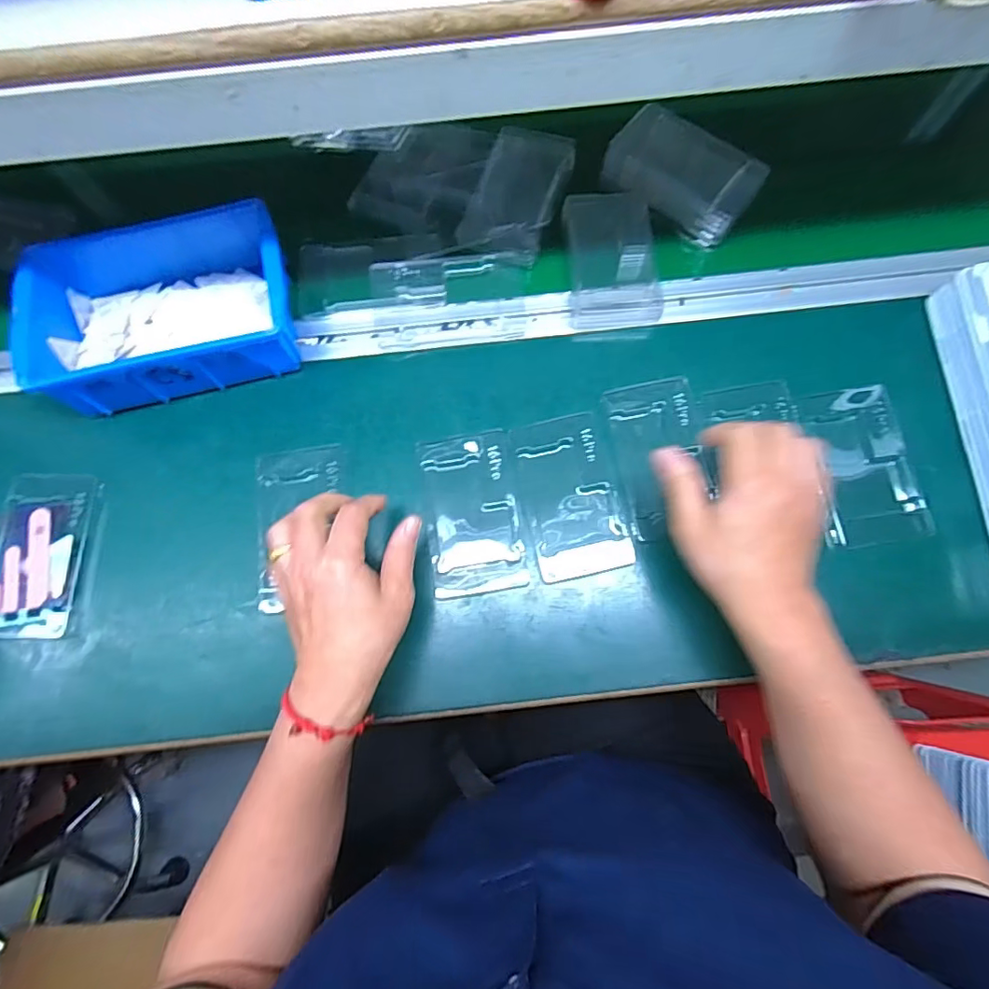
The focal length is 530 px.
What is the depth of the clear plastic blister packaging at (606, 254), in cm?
47.1
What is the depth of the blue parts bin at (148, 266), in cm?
43.9
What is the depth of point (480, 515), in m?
0.412
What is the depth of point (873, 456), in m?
0.413
